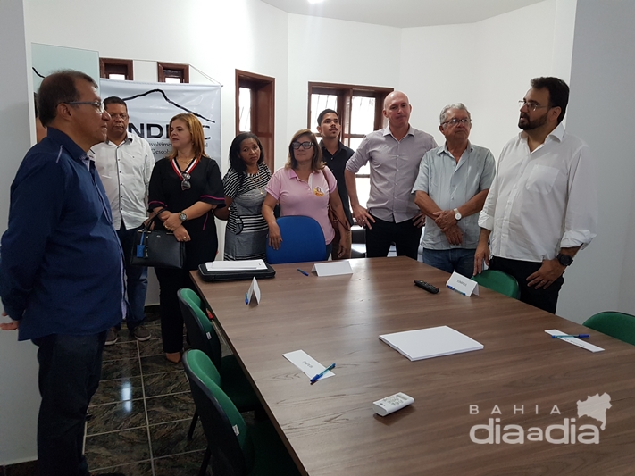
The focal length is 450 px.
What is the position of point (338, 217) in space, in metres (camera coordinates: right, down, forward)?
(0.16, -0.15, 3.36)

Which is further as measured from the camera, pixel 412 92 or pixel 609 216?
pixel 412 92

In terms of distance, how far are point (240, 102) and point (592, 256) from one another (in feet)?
12.5

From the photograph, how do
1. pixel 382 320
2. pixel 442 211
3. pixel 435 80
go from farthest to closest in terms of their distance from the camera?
pixel 435 80
pixel 442 211
pixel 382 320

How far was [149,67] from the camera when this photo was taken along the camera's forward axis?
4.04 m

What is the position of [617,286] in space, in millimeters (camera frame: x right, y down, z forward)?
(2205, 354, 3312)

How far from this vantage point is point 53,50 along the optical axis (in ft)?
10.6

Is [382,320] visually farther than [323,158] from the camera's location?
No

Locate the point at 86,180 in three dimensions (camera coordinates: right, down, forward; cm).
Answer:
(-83, -21, 162)

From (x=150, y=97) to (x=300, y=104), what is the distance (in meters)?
2.04

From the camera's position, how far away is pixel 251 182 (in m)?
3.19

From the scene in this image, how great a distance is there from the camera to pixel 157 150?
3953 mm

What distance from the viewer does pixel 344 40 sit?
18.3 ft

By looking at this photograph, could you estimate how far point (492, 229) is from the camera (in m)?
2.58

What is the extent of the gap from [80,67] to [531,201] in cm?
306

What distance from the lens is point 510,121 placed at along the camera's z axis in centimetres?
525

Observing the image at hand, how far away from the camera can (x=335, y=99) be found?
5863 mm

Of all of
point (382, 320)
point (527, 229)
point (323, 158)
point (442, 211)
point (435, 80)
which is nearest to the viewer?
point (382, 320)

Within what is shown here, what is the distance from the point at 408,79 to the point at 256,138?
3.35 m

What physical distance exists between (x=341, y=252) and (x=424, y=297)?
151 cm

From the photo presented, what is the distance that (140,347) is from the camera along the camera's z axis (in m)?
3.44

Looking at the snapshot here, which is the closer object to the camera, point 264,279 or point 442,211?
point 264,279

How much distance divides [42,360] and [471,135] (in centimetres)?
545
